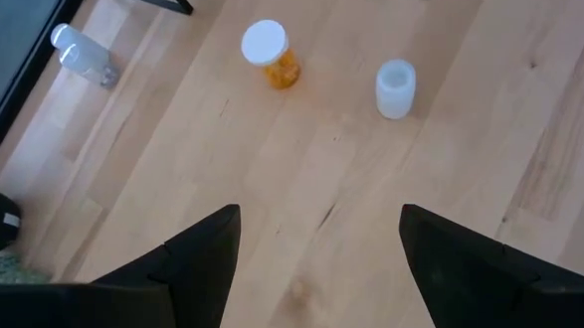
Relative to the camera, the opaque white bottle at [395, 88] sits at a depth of 0.27 m.
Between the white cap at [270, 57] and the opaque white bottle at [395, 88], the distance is 0.12 m.
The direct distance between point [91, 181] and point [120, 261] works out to 0.12 m.
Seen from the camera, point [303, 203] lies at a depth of 0.33 m.
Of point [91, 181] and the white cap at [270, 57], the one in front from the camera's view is the white cap at [270, 57].
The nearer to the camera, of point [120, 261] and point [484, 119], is point [484, 119].
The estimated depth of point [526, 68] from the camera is 0.30 m.
